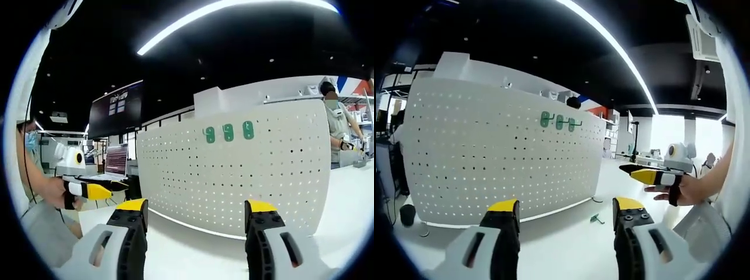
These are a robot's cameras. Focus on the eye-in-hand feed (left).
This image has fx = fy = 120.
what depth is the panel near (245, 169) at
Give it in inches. 11.0 inches
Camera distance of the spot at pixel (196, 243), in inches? 10.8 inches
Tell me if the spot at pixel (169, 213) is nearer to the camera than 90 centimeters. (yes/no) yes
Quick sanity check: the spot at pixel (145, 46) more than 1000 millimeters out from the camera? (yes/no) yes
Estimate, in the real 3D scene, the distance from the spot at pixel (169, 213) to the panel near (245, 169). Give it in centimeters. 34.3 centimeters
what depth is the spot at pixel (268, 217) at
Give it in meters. 0.062 meters
